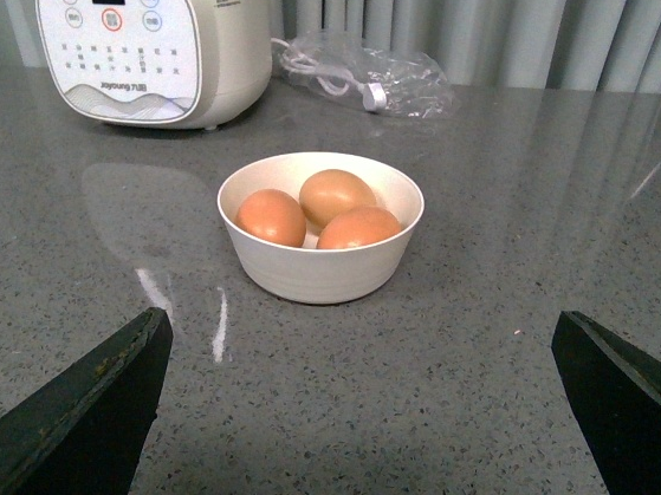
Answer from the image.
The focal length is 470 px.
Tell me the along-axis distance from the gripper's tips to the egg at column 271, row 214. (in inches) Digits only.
6.2

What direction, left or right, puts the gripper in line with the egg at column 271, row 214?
left

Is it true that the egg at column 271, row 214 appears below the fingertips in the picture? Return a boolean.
False

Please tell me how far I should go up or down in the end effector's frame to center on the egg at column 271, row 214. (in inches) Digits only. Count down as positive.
2.5

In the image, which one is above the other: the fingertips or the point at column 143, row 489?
The fingertips

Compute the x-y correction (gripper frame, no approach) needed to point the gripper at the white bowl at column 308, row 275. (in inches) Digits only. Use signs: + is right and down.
(-0.5, 3.0)

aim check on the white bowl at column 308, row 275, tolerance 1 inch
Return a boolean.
False

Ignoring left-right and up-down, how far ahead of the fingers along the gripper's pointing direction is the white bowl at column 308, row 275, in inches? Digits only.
4.6

